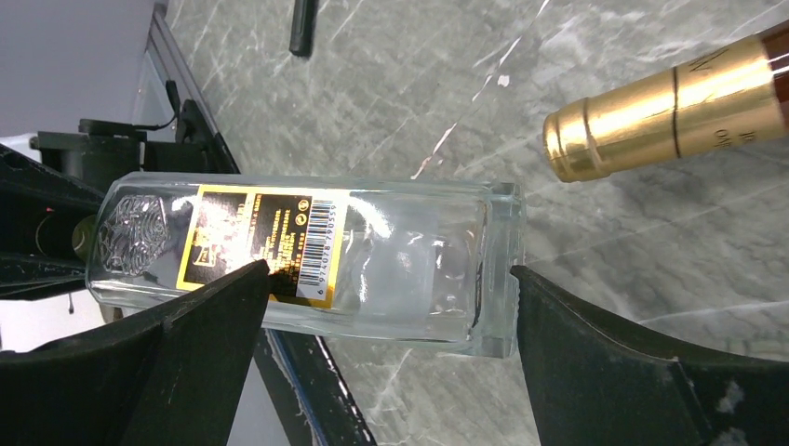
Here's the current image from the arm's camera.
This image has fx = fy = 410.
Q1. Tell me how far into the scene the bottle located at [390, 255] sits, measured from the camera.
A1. 14 cm

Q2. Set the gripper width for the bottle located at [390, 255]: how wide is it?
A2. 6 cm

